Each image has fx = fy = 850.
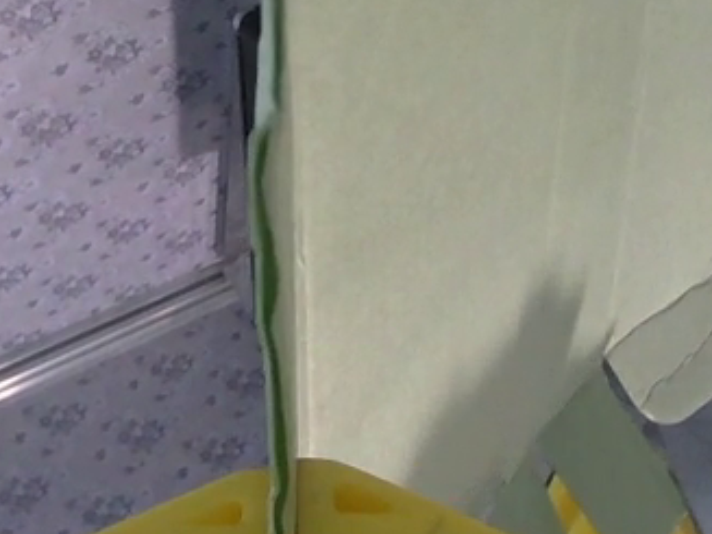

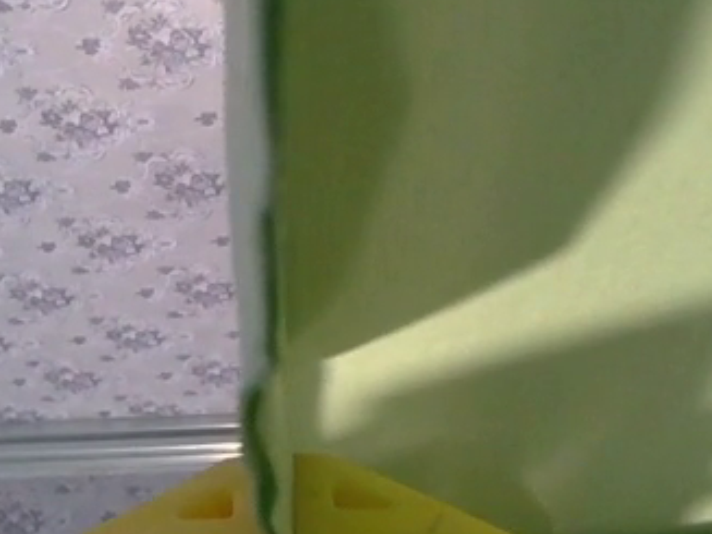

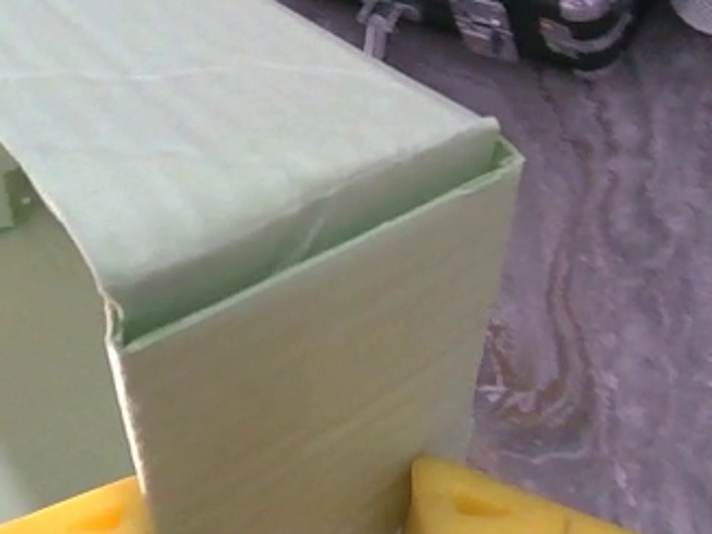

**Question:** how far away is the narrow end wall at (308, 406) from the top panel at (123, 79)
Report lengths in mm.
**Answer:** approximately 34 mm

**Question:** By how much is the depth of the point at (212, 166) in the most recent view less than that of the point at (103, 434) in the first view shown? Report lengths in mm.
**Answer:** 831 mm

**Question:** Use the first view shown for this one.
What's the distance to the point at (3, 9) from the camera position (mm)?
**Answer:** approximately 590 mm

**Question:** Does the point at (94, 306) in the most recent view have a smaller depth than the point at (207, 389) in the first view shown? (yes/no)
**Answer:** yes

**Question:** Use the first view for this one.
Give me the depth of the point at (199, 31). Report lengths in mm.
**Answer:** approximately 717 mm

